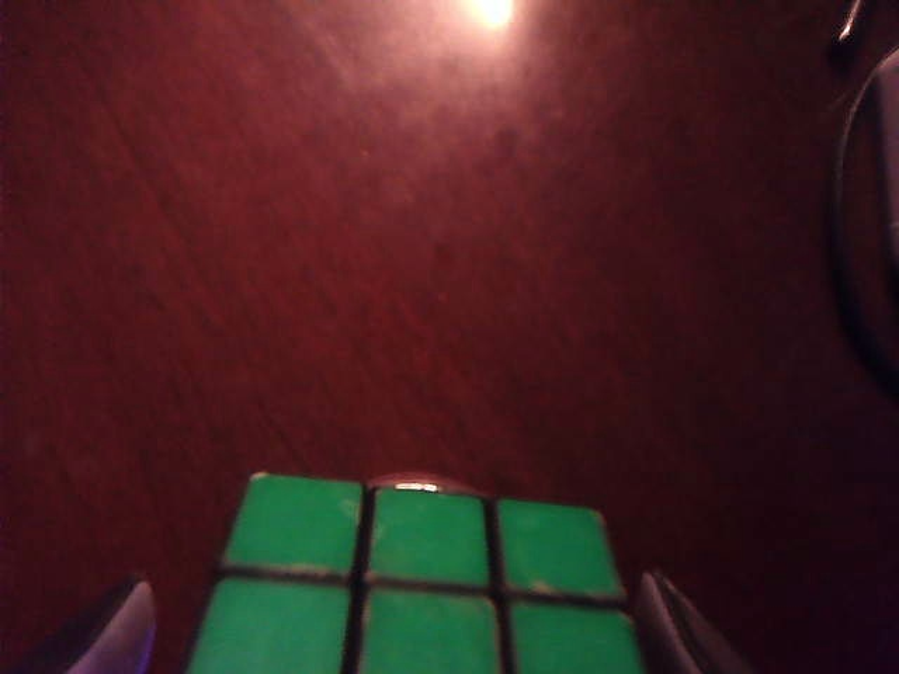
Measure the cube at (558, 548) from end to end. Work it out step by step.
Actual span: about 1.6 cm
Edges: (502, 545), (610, 552)
Span in pixels = sqrt((610 - 502)^2 + (552 - 545)^2) = 108 px
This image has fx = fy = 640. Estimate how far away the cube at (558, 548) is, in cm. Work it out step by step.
Distance from the camera = focal length * actual span / span in pixels = 640 * 1.6 / 108 = 9.5 cm
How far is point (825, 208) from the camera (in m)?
0.226
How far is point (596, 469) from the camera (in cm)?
20.7
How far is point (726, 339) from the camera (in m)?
0.217
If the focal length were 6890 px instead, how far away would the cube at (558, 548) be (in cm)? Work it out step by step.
Distance from the camera = focal length * actual span / span in pixels = 6890 * 1.6 / 108 = 102.1 cm
